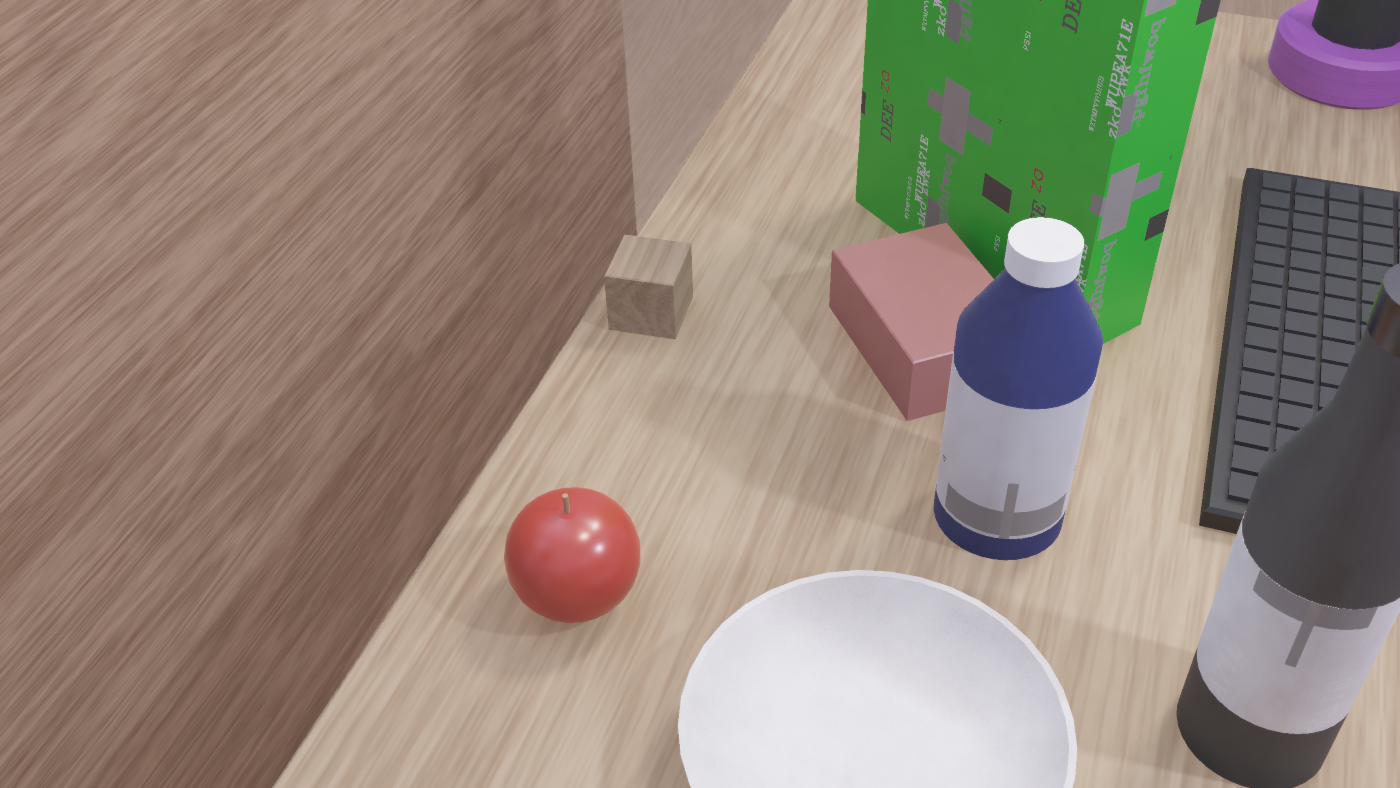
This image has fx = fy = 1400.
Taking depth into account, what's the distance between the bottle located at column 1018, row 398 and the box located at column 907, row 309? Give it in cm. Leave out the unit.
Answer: 15.0
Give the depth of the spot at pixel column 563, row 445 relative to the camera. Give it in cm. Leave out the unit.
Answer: 71.3
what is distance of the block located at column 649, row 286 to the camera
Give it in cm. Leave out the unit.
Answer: 75.1
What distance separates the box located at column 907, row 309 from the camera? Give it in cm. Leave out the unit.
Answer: 72.2
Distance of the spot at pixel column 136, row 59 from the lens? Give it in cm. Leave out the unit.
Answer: 66.4
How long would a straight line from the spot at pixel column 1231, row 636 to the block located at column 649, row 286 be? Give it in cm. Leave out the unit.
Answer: 35.3
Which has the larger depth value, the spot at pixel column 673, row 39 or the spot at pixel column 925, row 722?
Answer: spot at pixel column 673, row 39
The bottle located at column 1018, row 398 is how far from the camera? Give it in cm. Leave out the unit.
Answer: 58.2
